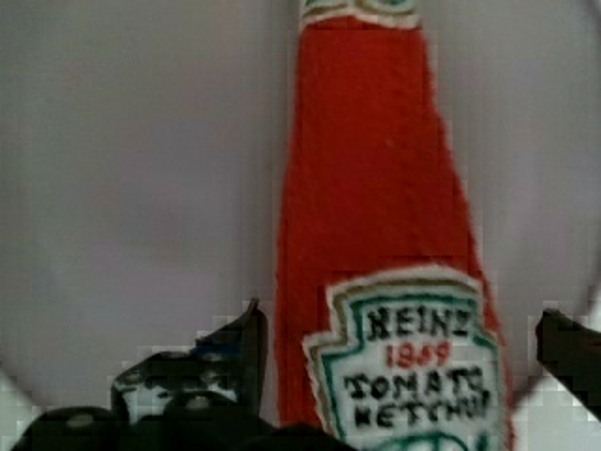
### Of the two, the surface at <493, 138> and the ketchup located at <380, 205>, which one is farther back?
the surface at <493, 138>

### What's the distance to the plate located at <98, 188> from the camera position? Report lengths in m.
about 0.218 m

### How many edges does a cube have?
A cube has twelve edges.

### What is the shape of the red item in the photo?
A bottle shape

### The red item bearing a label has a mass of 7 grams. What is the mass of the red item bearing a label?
The red item bearing a label has a mass of 7 grams.

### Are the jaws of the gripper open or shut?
The jaws of the gripper are open.

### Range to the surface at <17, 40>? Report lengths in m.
about 0.214 m

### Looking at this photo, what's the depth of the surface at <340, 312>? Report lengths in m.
about 0.177 m

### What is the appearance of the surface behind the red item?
The surface is smooth and pale grey.

